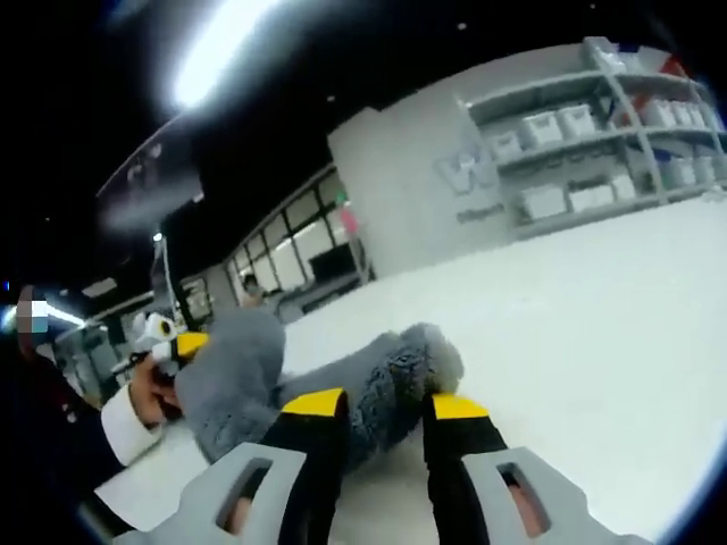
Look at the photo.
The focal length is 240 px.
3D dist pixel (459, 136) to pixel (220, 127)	2.60 m
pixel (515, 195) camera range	2.03 m
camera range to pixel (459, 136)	2.17 m
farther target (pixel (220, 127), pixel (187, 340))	Pixel (220, 127)
